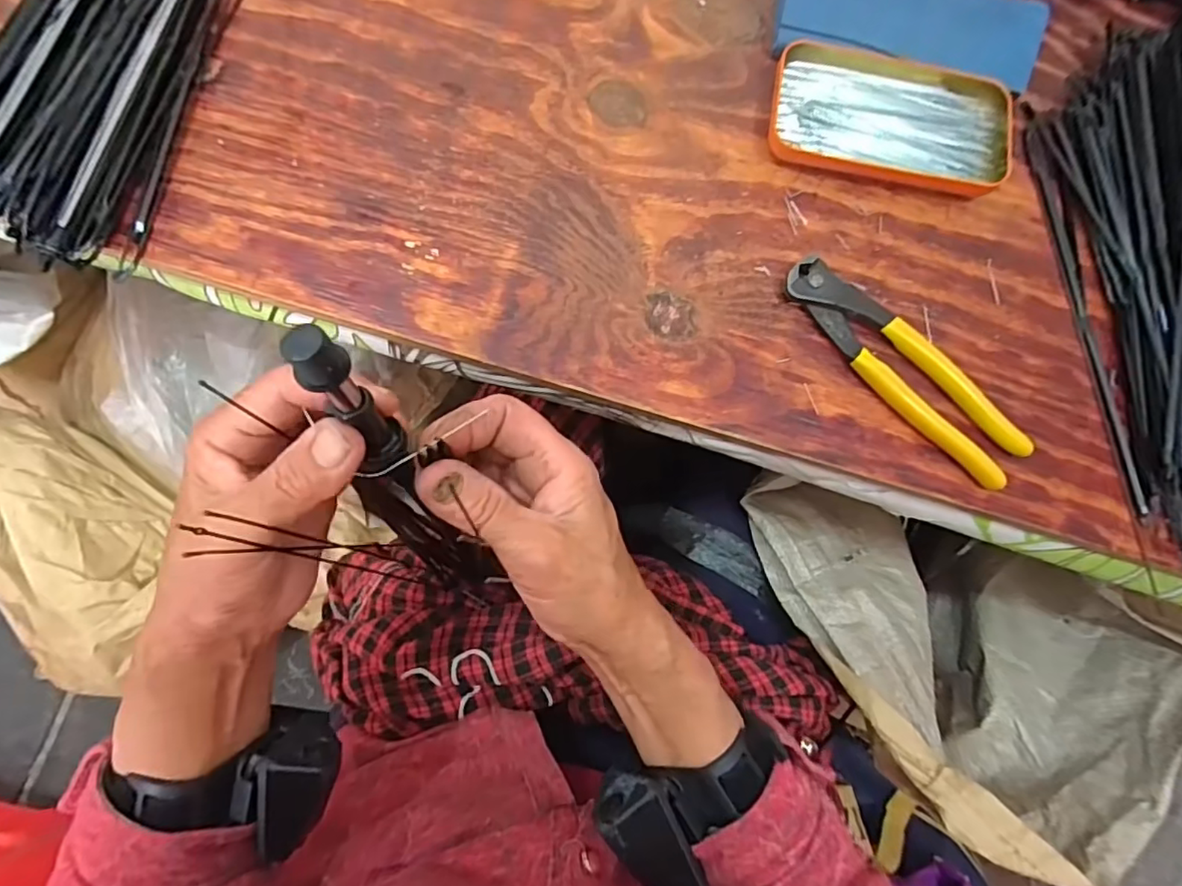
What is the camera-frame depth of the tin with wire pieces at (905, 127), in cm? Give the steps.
Opposite edges: (772, 96), (1012, 142)
Physical size across the view ≈ 14.9 cm
Size in the image = √((1012 − 772)² + (142 − 96)²) = 244 px
Focal length ≈ 600 px
Distance = focal length × physical size ÷ size in the image = 600 × 14.9 ÷ 244 = 36.6 cm
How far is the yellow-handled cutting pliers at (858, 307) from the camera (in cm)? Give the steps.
Opposite edges: (798, 261), (1019, 457)
Physical size across the view ≈ 16.9 cm
Size in the image = √((1019 − 798)² + (457 − 261)²) = 295 px
Distance = focal length × physical size ÷ size in the image = 600 × 16.9 ÷ 295 = 34.4 cm
